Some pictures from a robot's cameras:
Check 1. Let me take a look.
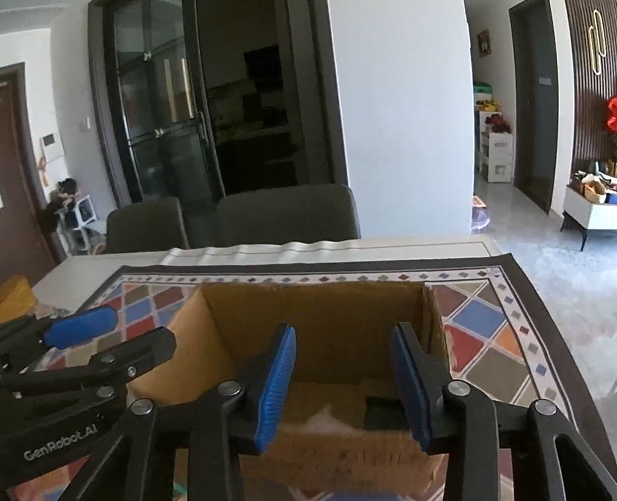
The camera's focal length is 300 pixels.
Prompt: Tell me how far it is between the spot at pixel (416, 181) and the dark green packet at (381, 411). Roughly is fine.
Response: Roughly 47 inches in a straight line.

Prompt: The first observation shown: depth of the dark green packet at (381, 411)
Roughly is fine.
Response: 11 inches from the camera.

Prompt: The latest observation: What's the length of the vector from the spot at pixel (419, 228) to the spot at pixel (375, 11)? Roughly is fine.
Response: 41 inches

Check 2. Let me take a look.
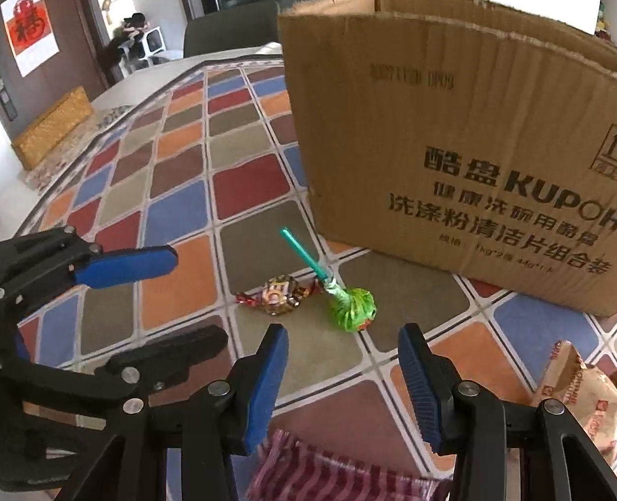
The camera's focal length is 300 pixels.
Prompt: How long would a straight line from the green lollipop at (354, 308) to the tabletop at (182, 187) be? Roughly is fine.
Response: Around 9 inches.

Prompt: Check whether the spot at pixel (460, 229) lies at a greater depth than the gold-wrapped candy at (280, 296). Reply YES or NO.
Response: NO

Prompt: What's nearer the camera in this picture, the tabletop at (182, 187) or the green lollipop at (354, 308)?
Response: The green lollipop, I think.

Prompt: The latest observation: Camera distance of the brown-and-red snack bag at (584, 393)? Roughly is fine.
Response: Somewhere near 3 inches.

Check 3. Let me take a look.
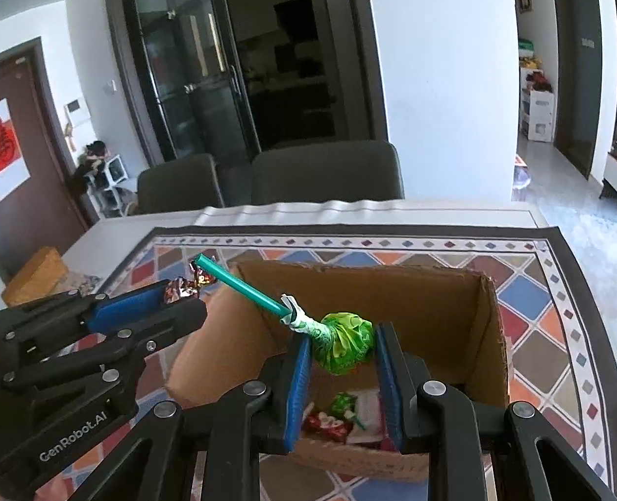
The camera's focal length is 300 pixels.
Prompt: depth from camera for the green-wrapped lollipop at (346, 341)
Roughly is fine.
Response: 4 inches.

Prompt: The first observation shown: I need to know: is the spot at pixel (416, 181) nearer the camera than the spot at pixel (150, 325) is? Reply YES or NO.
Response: NO

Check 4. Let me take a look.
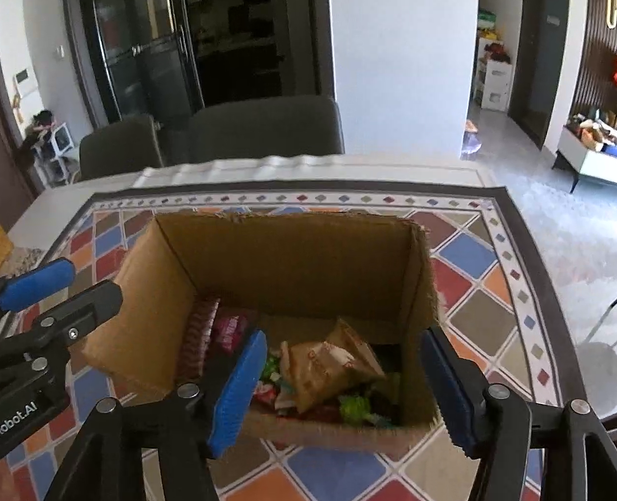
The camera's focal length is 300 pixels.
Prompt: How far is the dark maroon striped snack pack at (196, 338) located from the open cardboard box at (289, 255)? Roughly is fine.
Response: I get 5 inches.

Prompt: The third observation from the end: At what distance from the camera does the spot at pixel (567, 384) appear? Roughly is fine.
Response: Approximately 4 inches.

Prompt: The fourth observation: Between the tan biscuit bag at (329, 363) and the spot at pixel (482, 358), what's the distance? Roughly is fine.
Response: approx 7 inches

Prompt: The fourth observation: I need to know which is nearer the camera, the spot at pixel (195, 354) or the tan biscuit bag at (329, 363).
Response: The tan biscuit bag at (329, 363) is in front.

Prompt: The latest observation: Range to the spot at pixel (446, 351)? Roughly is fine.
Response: About 3 inches.

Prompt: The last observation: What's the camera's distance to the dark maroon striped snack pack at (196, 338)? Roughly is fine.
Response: Its depth is about 11 inches.

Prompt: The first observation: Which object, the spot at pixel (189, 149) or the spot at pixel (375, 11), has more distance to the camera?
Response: That's the spot at pixel (189, 149).

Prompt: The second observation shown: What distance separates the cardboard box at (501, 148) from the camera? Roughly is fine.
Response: Depth: 4 inches.

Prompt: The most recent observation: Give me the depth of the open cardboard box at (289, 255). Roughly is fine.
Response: About 10 inches from the camera.

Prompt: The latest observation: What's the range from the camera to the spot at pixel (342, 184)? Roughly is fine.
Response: Looks like 20 inches.

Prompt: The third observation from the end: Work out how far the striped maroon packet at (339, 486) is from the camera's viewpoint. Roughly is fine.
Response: The camera is 4 inches from the striped maroon packet at (339, 486).

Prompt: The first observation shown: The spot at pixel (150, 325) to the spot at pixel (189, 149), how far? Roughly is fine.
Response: 53 inches or so.

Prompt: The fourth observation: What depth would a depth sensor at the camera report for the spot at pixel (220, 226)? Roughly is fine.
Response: Approximately 10 inches.

